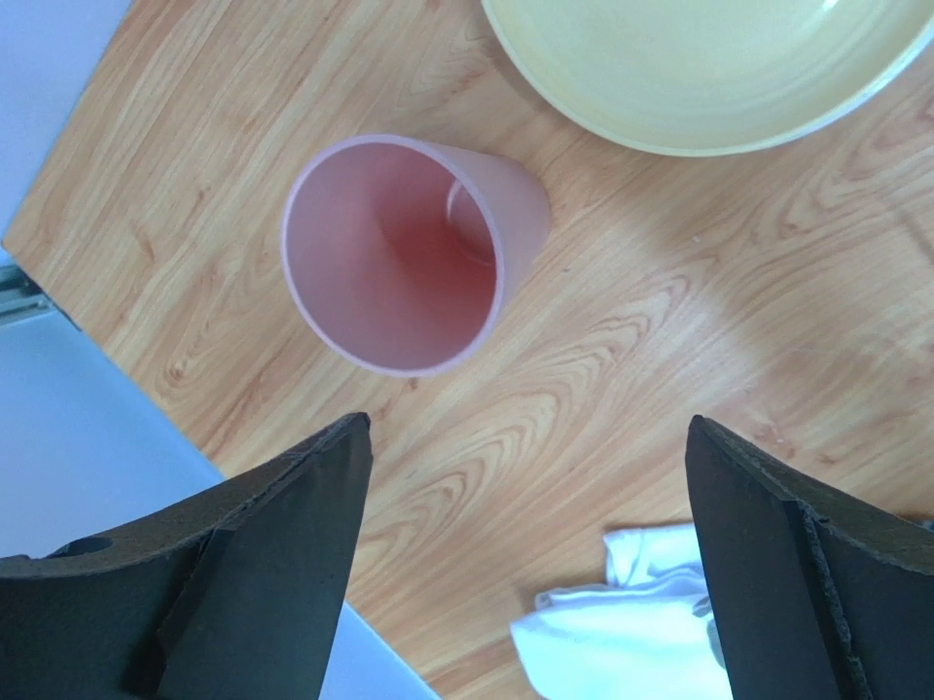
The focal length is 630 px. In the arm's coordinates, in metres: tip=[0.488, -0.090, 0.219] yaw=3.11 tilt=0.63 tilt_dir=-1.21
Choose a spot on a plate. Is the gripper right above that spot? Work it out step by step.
Plate: pixel (719, 65)
Going straight down, the gripper lands at: (634, 283)
Gap right in the image: about 0.035 m
Gap up in the image: about 0.103 m
Image right, in the arm's axes = (cos(yaw), sin(yaw)) = (cos(3.11), sin(3.11)) = (-1.000, 0.032)
Image up, in the arm's axes = (-sin(yaw), cos(yaw)) = (-0.032, -1.000)
Move = gap right * image right + gap up * image up = 0.035 * (-1.000, 0.032) + 0.103 * (-0.032, -1.000) = (-0.038, -0.102) m
Goal = tip + move = (0.488, -0.090) + (-0.038, -0.102) = (0.450, -0.192) m
Distance to move = sqrt((-0.038)^2 + (-0.102)^2) = 0.109 m
Lined up (within 0.02 m)? 0.109 >= 0.02, so no
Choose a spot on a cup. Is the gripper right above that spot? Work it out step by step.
Cup: pixel (398, 249)
Going straight down, the gripper lands at: (634, 283)
Gap right in the image: about -0.105 m
Gap up in the image: about 0.022 m
Image right, in the arm's axes = (cos(yaw), sin(yaw)) = (cos(3.11), sin(3.11)) = (-1.000, 0.032)
Image up, in the arm's axes = (-sin(yaw), cos(yaw)) = (-0.032, -1.000)
Move = gap right * image right + gap up * image up = -0.105 * (-1.000, 0.032) + 0.022 * (-0.032, -1.000) = (0.104, -0.025) m
Goal = tip + move = (0.488, -0.090) + (0.104, -0.025) = (0.592, -0.115) m
Distance to move = sqrt(0.104^2 + (-0.025)^2) = 0.107 m
Lined up (within 0.02 m)? 0.107 >= 0.02, so no
